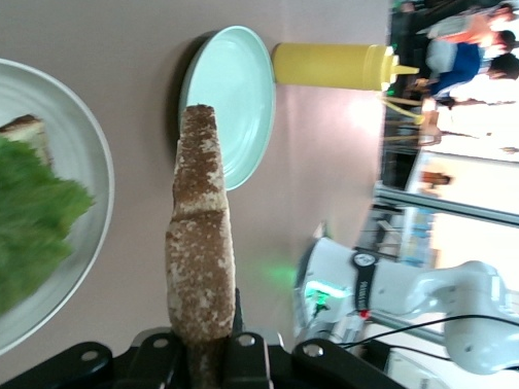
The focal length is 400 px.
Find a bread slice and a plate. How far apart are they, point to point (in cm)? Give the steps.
Bread slice: at (26, 128), depth: about 27.7 cm
Plate: at (230, 78), depth: about 51.5 cm
Offset across the image: about 16.0 cm
Depth offset = 51.5 - 27.7 = 23.8 cm
Distance = sqrt(offset across the image^2 + depth offset^2) = sqrt(16.0^2 + 23.8^2) = 28.7 cm
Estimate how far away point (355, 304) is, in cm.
86.0
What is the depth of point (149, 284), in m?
0.44
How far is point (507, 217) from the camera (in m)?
1.25
